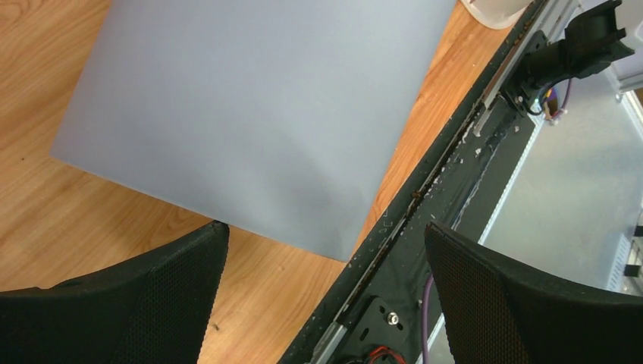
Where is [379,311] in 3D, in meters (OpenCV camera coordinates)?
(0.062, 0.149, 0.387)

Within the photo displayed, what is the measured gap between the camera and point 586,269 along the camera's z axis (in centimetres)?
62.1

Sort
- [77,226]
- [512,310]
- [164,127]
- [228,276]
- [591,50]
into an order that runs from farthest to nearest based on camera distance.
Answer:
[591,50] > [228,276] > [77,226] > [164,127] > [512,310]

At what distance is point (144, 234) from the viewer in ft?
0.945

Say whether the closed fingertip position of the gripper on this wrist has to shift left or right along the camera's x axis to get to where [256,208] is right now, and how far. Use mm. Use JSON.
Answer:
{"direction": "left", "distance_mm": 29}

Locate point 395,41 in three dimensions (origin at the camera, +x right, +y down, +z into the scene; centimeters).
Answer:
(3.3, -7.0, 15.9)

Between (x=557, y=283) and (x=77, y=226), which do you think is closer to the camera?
(x=557, y=283)

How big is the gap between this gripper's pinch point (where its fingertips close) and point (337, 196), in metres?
0.018

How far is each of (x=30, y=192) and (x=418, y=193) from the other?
40.9cm

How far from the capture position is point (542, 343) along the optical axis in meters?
0.069

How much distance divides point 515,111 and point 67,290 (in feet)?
2.113

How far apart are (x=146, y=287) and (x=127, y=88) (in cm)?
8.2

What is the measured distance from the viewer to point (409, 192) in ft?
1.448

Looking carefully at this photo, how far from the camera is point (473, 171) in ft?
1.638

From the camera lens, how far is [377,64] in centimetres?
15.7

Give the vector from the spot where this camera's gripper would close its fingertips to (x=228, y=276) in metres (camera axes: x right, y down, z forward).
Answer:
(-0.095, 0.070, 0.168)

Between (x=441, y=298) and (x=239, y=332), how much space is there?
24.8cm

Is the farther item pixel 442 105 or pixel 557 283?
pixel 442 105

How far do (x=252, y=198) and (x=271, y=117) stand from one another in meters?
0.034

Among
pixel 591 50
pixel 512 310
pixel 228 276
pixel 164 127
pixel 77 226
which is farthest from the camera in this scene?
pixel 591 50

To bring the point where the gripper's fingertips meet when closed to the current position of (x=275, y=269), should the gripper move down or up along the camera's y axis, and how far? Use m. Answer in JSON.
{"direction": "down", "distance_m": 0.069}

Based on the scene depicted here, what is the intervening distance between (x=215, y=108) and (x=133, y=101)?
0.103 ft

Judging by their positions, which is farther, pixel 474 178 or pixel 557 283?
pixel 474 178

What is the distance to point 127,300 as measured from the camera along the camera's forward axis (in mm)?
75

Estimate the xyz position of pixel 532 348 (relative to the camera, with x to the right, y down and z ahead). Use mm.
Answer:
(46, 36, 72)

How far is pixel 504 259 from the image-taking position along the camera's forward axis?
0.099 meters

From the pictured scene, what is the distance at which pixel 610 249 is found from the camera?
67.3 centimetres
